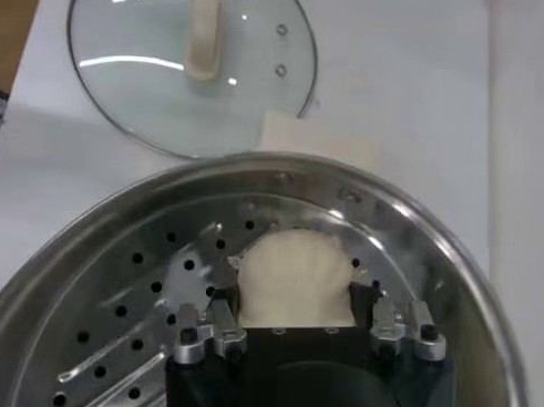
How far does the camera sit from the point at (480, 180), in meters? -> About 0.499m from the camera.
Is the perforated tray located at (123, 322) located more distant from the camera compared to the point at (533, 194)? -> no
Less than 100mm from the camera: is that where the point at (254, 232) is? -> no
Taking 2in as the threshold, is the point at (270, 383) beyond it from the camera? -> yes
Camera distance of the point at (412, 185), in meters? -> About 0.470m from the camera.
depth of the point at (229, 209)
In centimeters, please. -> That's 25.3cm.
